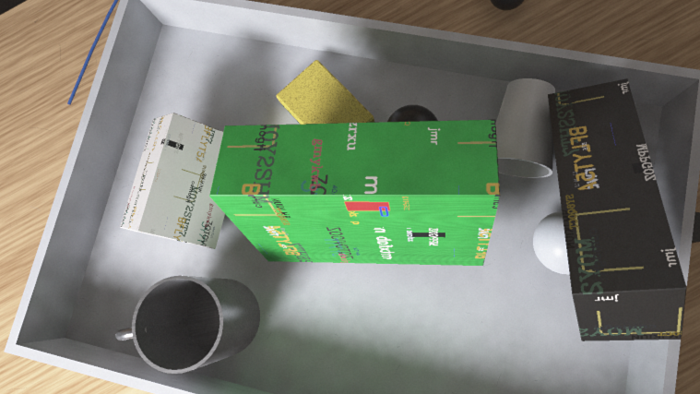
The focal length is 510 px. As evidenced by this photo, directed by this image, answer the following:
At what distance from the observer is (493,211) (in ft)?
1.22

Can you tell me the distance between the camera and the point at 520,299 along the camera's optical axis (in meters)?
0.52

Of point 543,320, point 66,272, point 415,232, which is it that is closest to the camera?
point 415,232

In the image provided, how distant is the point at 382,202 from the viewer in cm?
37.3

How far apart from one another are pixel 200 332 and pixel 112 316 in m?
0.10

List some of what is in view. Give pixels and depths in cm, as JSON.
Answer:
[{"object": "mug", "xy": [192, 322], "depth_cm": 55.1}, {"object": "cup", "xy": [526, 130], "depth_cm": 48.6}, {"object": "sponge", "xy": [321, 99], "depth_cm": 55.8}]

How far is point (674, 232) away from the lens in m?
0.46

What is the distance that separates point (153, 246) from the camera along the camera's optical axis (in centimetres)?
57.6

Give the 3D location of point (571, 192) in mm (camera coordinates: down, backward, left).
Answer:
(-4, -402, -176)

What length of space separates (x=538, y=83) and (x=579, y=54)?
4.5 cm

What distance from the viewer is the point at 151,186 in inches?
19.00

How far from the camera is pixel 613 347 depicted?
501 millimetres

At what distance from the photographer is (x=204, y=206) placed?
1.690 feet

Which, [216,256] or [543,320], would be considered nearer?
[543,320]

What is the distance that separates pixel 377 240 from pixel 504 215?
0.17m

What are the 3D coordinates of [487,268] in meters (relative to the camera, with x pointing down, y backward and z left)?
(0.075, -0.529, -0.143)

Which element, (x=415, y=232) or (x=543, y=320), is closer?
(x=415, y=232)

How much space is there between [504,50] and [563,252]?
7.97 inches
